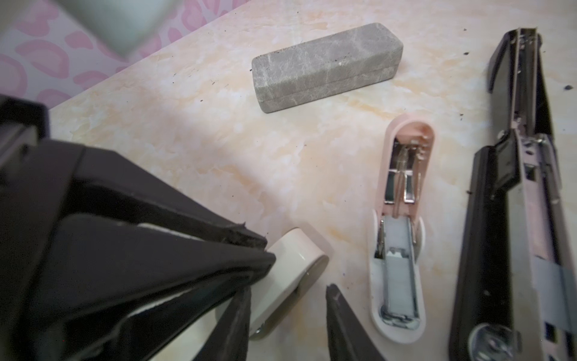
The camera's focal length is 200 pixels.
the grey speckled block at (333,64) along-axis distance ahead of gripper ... 0.174 metres.
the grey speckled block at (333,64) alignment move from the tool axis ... Right 0.051 metres; up 0.094 metres.
